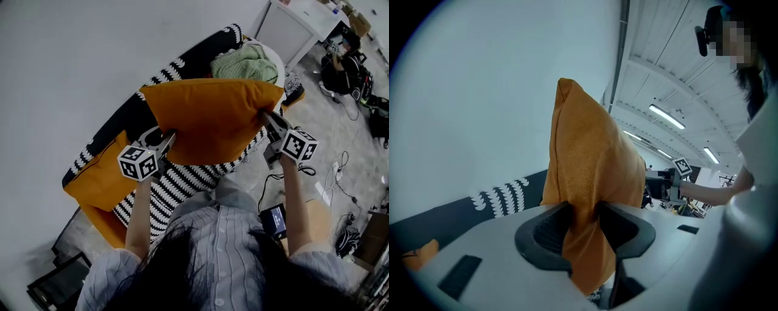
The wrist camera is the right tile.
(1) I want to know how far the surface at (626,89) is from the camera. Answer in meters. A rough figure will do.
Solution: 2.09 m, roughly.
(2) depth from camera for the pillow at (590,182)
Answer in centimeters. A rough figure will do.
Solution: Its depth is about 11 cm.
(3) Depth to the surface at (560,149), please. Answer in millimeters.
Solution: The surface at (560,149) sits about 108 mm away.
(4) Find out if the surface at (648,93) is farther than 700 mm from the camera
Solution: Yes
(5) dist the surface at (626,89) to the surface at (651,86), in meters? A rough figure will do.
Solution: Straight line: 0.71 m.
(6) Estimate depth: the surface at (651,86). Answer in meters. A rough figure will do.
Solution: It's roughly 1.54 m from the lens.
